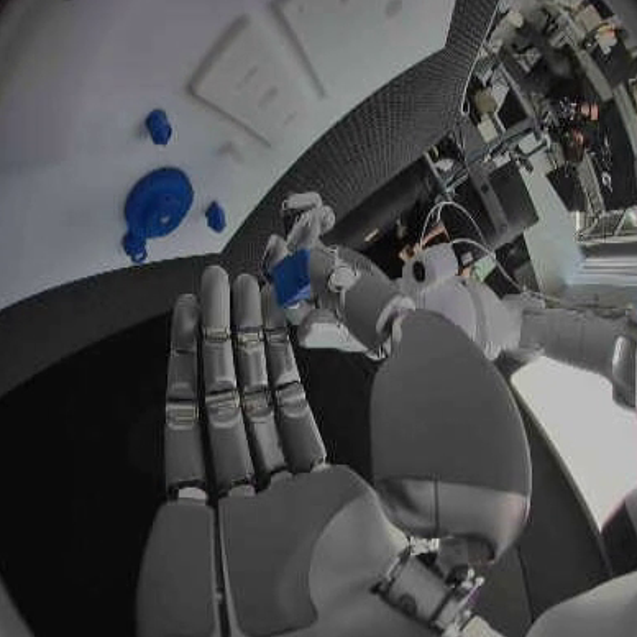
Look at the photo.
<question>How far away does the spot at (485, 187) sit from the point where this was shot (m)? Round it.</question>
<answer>Around 0.81 m.</answer>
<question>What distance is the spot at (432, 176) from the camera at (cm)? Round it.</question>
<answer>Around 83 cm.</answer>
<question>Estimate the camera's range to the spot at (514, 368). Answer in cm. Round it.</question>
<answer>Its depth is about 167 cm.</answer>
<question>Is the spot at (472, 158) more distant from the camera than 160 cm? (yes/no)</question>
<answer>no</answer>
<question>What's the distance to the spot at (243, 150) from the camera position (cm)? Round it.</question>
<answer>About 18 cm from the camera.</answer>
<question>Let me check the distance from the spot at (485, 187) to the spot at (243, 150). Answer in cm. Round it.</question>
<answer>About 112 cm apart.</answer>
